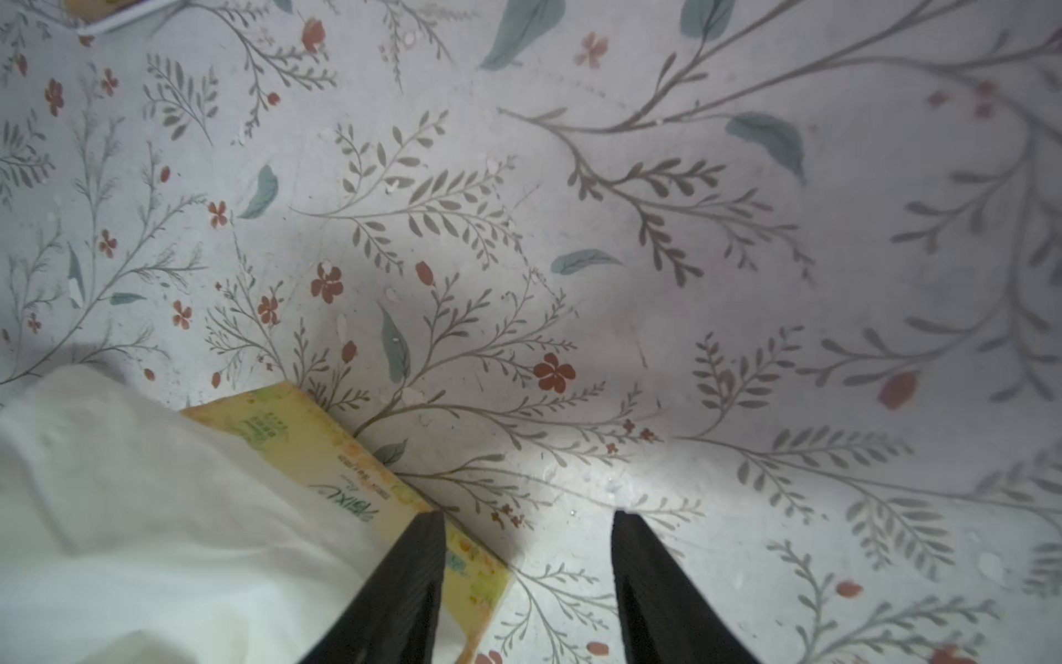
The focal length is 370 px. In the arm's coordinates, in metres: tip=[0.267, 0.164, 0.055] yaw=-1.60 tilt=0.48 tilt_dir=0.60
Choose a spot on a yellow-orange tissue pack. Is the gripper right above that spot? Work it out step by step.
Yellow-orange tissue pack: at (304, 444)
Where the gripper would land: (565, 460)
Offset right in the image: about -0.095 m
Offset up in the image: about 0.005 m
Image right, in the arm's axes = (cos(yaw), sin(yaw)) = (cos(-1.60), sin(-1.60)) = (-0.029, -1.000)
Image up, in the arm's axes = (-sin(yaw), cos(yaw)) = (1.000, -0.029)
Move = offset right * image right + offset up * image up = -0.095 * (-0.029, -1.000) + 0.005 * (1.000, -0.029) = (0.008, 0.095) m
New position = tip + move = (0.267, 0.164) + (0.008, 0.095) = (0.275, 0.259) m
Length of the move = sqrt(0.008^2 + 0.095^2) = 0.095 m
Lined up (within 0.02 m)? 0.095 >= 0.02, so no
